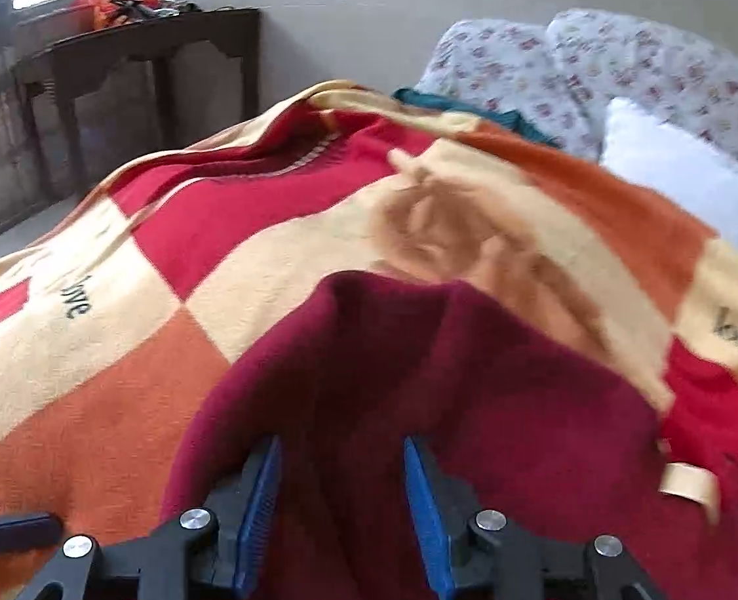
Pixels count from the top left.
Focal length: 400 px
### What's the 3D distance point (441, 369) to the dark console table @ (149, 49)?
Approximately 1525 mm.

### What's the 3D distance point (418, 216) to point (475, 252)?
Approximately 46 mm.

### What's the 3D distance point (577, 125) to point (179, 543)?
Approximately 757 mm.

